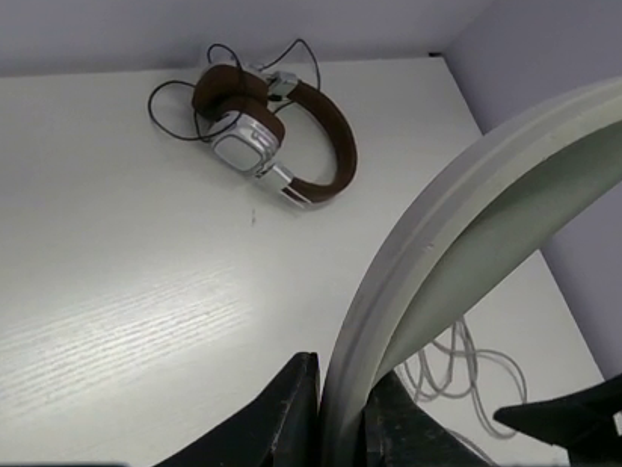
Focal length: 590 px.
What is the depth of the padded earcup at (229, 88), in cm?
59.8
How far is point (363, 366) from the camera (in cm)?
11.0
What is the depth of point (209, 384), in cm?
55.1
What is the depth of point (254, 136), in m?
0.595
